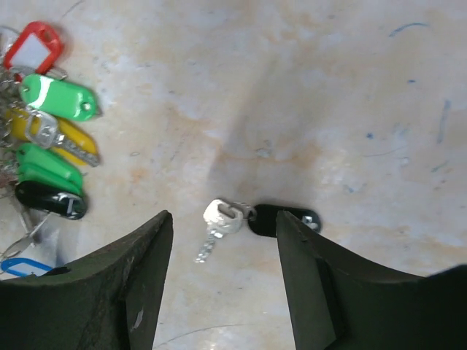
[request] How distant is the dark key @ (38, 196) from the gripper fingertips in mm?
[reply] 143 mm
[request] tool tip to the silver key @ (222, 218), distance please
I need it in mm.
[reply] 47 mm
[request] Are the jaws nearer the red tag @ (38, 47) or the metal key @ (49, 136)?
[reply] The metal key
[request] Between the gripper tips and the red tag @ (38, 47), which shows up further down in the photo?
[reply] The gripper tips
